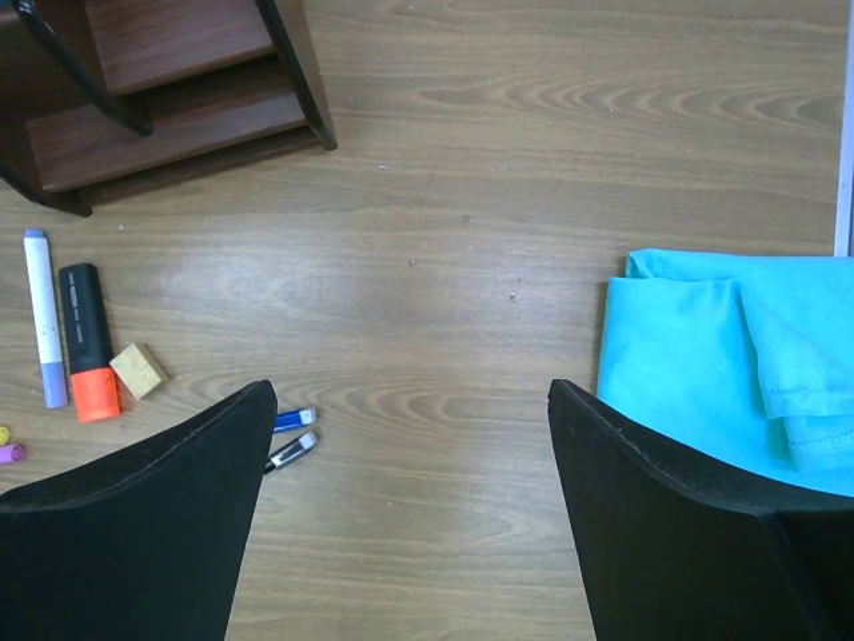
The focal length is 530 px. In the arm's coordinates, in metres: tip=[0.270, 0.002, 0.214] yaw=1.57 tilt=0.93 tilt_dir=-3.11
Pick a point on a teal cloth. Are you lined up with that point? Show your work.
Teal cloth: at (719, 361)
Where the gripper would land if lowered vertically: (435, 371)
Error right in the picture ≈ 0.175 m
Error up in the picture ≈ 0.004 m
Picture right, in the arm's axes = (cos(yaw), sin(yaw)) = (cos(1.57), sin(1.57)) = (0.001, 1.000)
Picture up, in the arm's axes = (-sin(yaw), cos(yaw)) = (-1.000, 0.001)
Move = error right · picture right + error up · picture up = 0.175 · (0.001, 1.000) + 0.004 · (-1.000, 0.001) = (-0.004, 0.175) m
Target = tip + move = (0.270, 0.002) + (-0.004, 0.175) = (0.266, 0.177) m
Length of the move = √((-0.004)² + 0.175²) = 0.175 m
Lined up (within 0.02 m)? 0.175 ≥ 0.02, so no
